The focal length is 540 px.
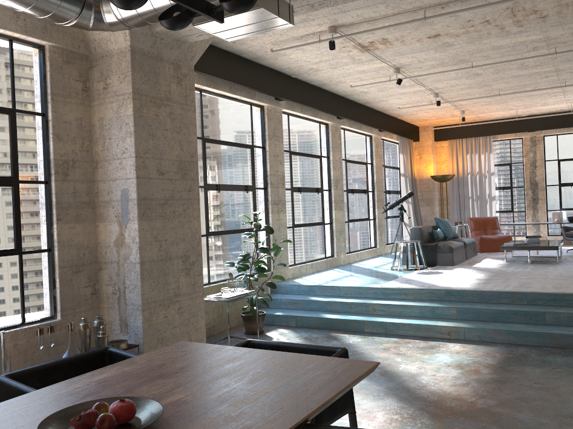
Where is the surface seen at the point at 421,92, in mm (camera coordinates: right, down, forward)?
(2534, -2301, 10034)

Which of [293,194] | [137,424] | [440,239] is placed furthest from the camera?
[440,239]

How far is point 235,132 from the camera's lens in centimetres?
755

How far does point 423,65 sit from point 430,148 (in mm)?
6351

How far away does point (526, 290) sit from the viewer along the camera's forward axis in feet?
20.9

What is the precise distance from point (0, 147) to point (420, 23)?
4.64 meters

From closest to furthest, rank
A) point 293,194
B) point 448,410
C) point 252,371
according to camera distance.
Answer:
point 252,371 → point 448,410 → point 293,194

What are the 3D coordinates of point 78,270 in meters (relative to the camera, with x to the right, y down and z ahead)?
(-1.99, 0.54, 5.15)

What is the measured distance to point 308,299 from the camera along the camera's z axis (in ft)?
24.2

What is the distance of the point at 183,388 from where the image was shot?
2.40 m

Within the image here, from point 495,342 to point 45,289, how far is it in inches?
181

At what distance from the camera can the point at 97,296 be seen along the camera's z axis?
5.33 meters

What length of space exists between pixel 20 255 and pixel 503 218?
12.2 meters

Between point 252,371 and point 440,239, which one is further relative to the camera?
point 440,239

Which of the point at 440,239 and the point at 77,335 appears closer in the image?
the point at 77,335

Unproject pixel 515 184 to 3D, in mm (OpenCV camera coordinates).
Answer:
(5897, -770, 13719)

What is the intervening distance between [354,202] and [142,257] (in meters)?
6.69

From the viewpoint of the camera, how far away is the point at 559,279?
7077mm

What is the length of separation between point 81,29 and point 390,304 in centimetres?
462

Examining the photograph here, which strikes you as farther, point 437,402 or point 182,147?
point 182,147

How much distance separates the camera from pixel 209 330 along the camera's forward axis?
6.81 m

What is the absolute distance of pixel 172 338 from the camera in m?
5.41

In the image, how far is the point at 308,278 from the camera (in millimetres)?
8503
